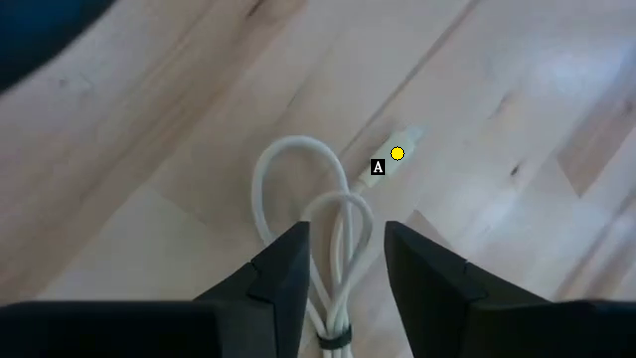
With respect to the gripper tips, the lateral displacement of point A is 0.8 inches right.
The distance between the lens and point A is 5.0 inches.
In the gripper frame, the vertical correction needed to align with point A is 0.9 inches up.
